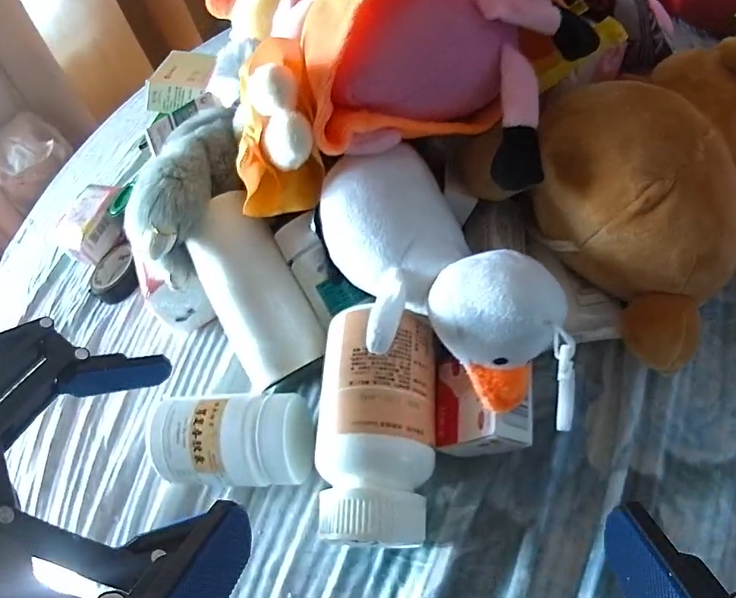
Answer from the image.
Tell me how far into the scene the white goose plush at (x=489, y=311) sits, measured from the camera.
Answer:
~0.146 m.
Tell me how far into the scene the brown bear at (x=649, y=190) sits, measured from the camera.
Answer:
~0.161 m.
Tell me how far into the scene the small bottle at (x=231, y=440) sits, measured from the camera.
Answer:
~0.197 m.
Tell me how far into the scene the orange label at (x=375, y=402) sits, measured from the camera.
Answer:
~0.181 m.
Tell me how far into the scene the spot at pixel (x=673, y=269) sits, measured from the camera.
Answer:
~0.168 m.
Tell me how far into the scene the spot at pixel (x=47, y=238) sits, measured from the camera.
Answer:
~0.484 m.
